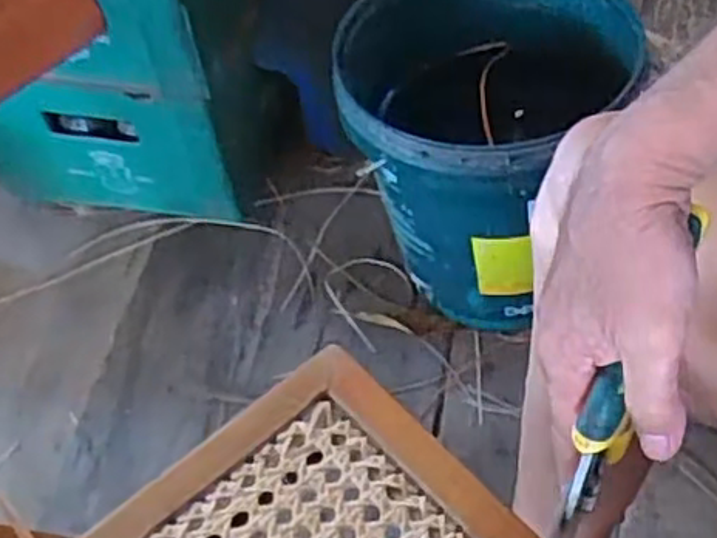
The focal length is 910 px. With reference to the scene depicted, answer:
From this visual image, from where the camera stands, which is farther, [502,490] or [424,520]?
[502,490]

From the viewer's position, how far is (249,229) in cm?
123.7

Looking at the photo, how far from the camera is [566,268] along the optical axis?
37.8 centimetres

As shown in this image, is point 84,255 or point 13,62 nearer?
point 13,62

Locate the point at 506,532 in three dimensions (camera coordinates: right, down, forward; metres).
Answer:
(0.070, 0.125, 0.423)

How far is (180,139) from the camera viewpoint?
1165 mm

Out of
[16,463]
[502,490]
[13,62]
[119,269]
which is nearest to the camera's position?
[13,62]

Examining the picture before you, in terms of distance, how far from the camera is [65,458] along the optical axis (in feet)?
3.523

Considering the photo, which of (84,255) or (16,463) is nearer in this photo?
(16,463)

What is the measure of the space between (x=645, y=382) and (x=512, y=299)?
2.151ft

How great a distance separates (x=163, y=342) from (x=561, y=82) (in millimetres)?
566

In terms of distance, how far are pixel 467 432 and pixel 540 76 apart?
0.415 metres

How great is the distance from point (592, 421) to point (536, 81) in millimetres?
736

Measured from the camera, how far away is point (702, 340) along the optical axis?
0.478m

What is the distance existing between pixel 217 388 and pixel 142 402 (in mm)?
81

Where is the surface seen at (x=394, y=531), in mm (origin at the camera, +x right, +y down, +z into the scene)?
(19, 128, 447)

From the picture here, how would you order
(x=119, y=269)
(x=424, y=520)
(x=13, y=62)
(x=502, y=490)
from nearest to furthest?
(x=13, y=62)
(x=424, y=520)
(x=502, y=490)
(x=119, y=269)

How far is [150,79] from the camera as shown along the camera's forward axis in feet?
3.602

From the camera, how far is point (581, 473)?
1.274 ft

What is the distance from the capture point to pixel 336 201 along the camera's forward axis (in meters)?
1.280

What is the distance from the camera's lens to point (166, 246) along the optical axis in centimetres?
124.8

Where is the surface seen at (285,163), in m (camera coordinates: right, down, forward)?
(-0.089, -0.140, 1.270)

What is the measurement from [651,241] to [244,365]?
0.810m
